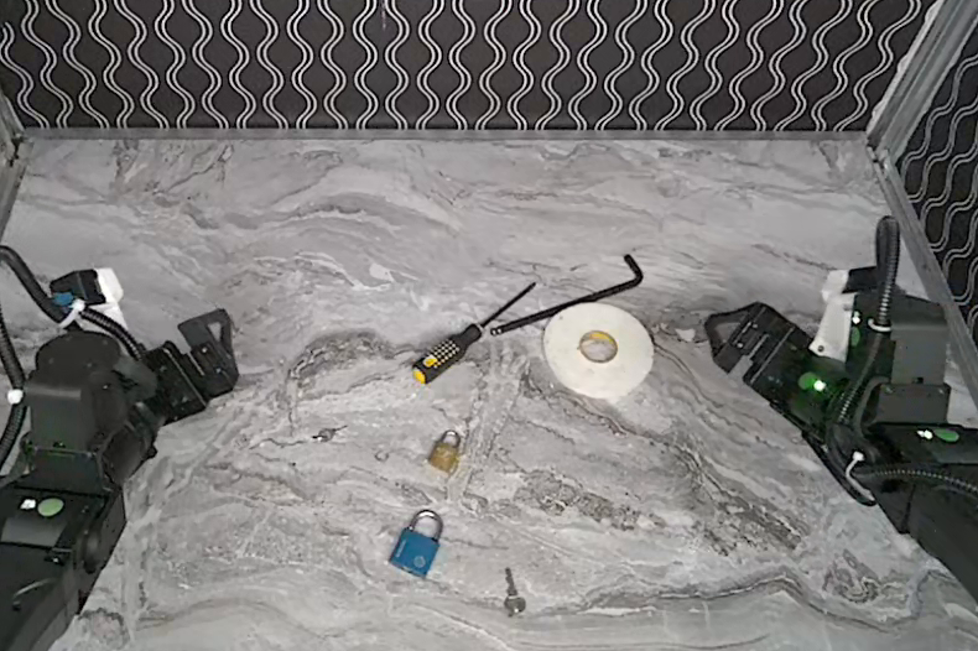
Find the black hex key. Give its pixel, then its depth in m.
(629, 261), 1.096 m
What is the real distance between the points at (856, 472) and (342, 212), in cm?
66.6
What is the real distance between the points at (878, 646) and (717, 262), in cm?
43.4
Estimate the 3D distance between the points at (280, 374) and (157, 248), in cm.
23.6
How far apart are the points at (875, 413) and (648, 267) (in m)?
0.439
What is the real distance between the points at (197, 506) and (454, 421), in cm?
27.3
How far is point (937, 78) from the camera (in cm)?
114.6
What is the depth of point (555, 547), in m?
0.886
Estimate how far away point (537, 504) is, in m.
0.912
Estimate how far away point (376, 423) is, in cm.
96.4
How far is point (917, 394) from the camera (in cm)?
65.6
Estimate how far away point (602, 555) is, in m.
0.880
